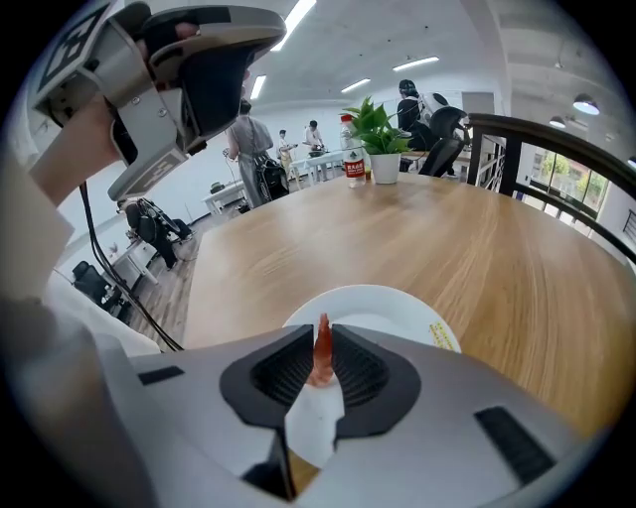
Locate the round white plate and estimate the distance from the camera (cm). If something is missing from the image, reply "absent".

x=393, y=311, 13.2 cm

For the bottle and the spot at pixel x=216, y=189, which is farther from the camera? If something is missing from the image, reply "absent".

The spot at pixel x=216, y=189.

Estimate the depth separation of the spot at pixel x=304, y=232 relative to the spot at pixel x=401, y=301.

17.3 cm.

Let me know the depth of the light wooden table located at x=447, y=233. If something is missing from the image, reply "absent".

21.0 cm.

